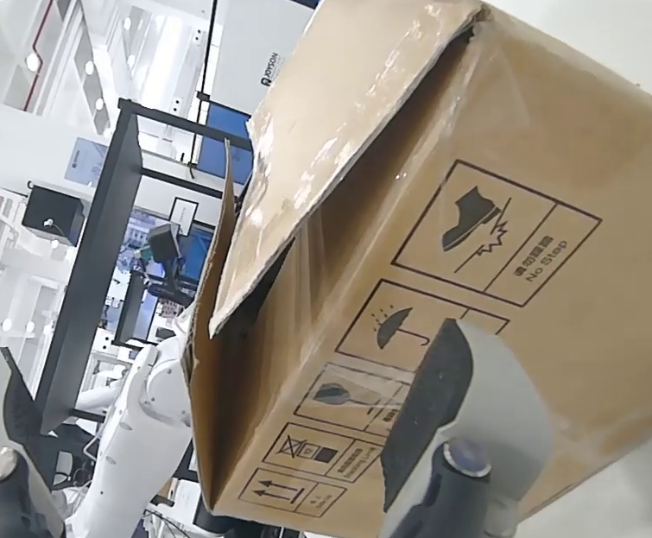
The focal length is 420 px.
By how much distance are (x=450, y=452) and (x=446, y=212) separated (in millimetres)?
77

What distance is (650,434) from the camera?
199 millimetres

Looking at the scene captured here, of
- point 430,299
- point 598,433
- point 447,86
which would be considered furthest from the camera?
point 598,433

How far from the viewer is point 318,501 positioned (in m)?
0.21

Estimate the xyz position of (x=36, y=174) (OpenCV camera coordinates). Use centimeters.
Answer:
(-268.0, -88.1, 353.7)

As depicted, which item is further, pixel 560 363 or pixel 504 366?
pixel 560 363

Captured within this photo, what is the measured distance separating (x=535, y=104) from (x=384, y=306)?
0.238ft

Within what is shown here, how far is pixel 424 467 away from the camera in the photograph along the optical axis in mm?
79

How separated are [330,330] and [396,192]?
0.178 ft

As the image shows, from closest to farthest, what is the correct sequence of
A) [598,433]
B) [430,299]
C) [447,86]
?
[447,86]
[430,299]
[598,433]

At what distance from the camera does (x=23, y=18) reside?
14.225 feet

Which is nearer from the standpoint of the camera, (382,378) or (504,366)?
(504,366)

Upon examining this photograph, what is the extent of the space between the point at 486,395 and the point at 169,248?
1.500 feet

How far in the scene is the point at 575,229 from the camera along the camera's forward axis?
0.472ft

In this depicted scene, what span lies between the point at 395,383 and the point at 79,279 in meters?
0.86

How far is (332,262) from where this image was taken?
0.517ft

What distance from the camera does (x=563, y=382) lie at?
0.18m

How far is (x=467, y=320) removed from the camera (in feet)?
0.51

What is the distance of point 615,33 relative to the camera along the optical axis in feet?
0.92

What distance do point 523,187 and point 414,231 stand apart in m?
0.03

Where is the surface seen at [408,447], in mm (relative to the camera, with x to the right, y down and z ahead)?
(17, 39, 91)

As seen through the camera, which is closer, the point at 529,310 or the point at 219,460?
the point at 529,310

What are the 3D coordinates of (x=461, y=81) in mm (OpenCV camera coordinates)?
(34, -47, 119)
